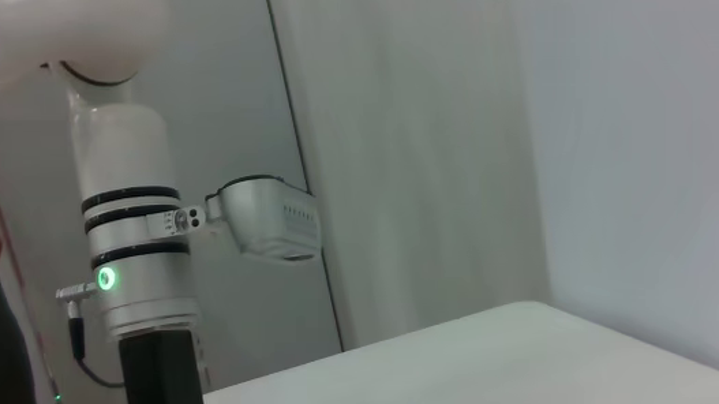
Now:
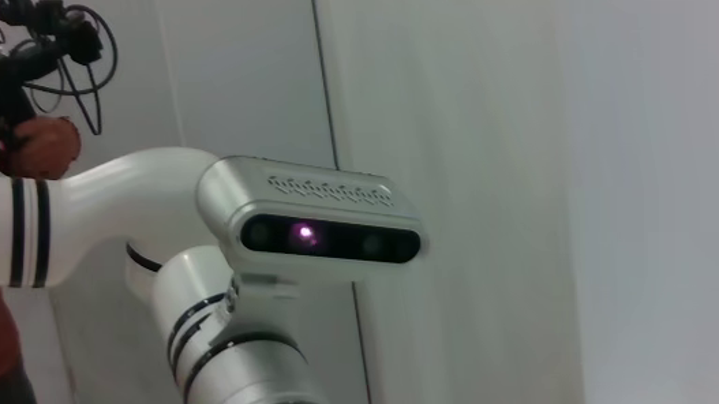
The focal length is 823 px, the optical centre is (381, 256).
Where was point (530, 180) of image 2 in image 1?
[479, 77]
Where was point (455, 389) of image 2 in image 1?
[421, 302]
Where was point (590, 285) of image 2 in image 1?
[544, 155]
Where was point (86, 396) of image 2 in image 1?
[52, 349]
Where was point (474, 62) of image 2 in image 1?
out of view
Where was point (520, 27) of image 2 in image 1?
out of view
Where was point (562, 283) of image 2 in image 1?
[518, 175]
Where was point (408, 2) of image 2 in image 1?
out of view
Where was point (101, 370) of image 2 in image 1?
[65, 322]
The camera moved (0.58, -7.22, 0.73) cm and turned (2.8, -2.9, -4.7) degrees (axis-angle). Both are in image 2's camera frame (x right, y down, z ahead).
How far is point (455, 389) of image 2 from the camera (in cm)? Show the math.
In image 1: (421, 302)
Lens distortion: small
With the camera's turn undone = (421, 302) rotated by (-2.8, 2.9, 4.7) degrees = (458, 348)
Parallax in y = 348 - 389 = -41 px
Pixels from centre = 348 - 256 = 92 px
Depth = (focal length · move down - pixels from centre · move ahead) / parallax = (823 · (-7.22) - 92 · 0.73) / (-41) = (-5942.06 - 67.16) / (-41) = -6009.22 / (-41) = 146.6 cm
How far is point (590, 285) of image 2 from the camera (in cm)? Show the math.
In image 1: (544, 155)
Lens distortion: small
With the camera's turn undone = (544, 155) rotated by (-2.8, 2.9, 4.7) degrees = (593, 210)
Parallax in y = 210 - 285 = -75 px
Pixels from centre = 210 - 256 = -46 px
Depth = (focal length · move down - pixels from centre · move ahead) / parallax = (823 · (-7.22) - (-46) · 0.73) / (-75) = (-5942.06 - (-33.58)) / (-75) = -5908.48 / (-75) = 78.8 cm
